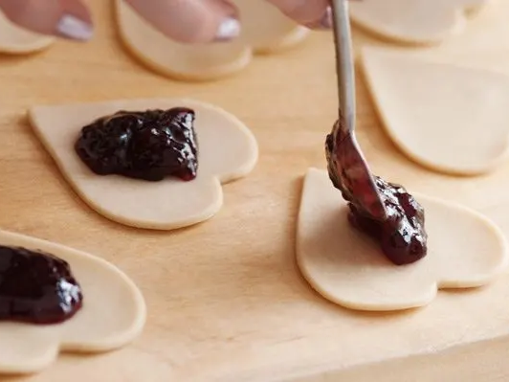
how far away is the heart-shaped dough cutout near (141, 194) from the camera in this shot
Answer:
16.7 in
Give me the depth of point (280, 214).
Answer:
17.0 in
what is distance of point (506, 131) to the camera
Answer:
18.7 in
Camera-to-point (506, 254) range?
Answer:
16.9 in
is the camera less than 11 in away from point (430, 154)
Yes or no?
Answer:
no
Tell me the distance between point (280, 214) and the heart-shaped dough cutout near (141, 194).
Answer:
1.7 in
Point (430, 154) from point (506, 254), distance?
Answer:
1.9 in
